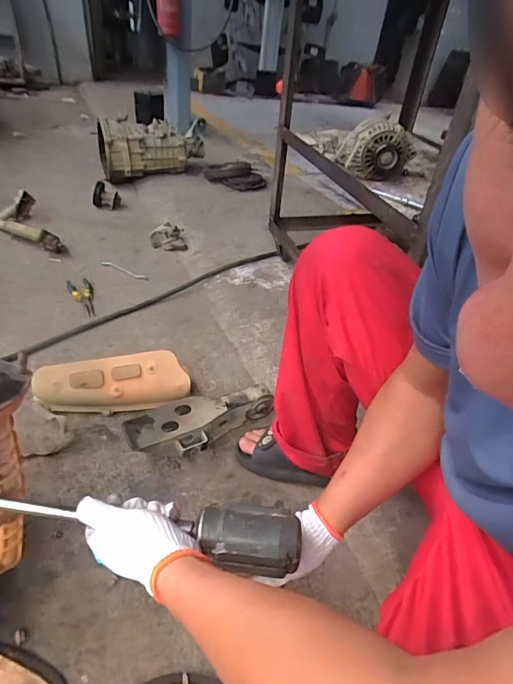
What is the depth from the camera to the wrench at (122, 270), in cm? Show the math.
Edges: (101, 261), (147, 280)
Actual span across the view ≈ 16.8 cm
Apparent span = √((147 - 101)² + (280 - 261)²) = 50 px
Focal length ≈ 410 px
Distance from the camera = focal length × actual span / apparent span = 410 × 16.8 / 50 = 137.8 cm
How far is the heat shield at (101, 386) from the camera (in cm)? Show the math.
Edges: (32, 396), (188, 374)
Actual span across the view ≈ 34.3 cm
Apparent span = √((188 - 32)² + (396 - 374)²) = 158 px
Distance from the camera = focal length × actual span / apparent span = 410 × 34.3 / 158 = 89.0 cm
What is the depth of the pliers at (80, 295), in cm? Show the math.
Edges: (69, 280), (94, 316)
Actual span across the view ≈ 13.0 cm
Apparent span = √((94 - 69)² + (316 - 280)²) = 44 px
Distance from the camera = focal length × actual span / apparent span = 410 × 13.0 / 44 = 121.1 cm
